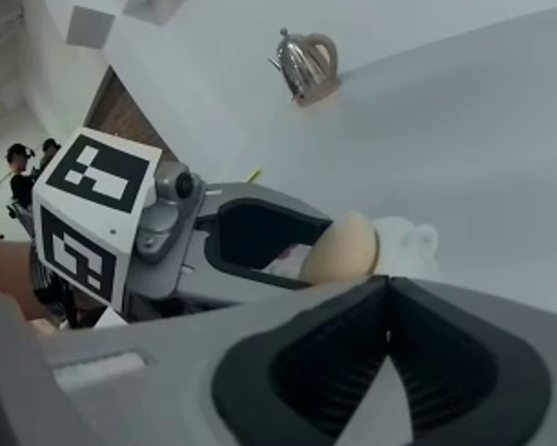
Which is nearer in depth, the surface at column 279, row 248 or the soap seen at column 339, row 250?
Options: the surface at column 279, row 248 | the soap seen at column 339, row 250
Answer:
the soap seen at column 339, row 250
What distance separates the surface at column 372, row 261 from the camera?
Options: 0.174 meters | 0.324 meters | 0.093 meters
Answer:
0.174 meters
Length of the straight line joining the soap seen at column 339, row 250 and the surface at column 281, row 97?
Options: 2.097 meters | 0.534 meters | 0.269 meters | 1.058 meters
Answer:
1.058 meters
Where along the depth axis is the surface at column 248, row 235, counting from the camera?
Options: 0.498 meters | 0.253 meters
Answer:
0.253 meters
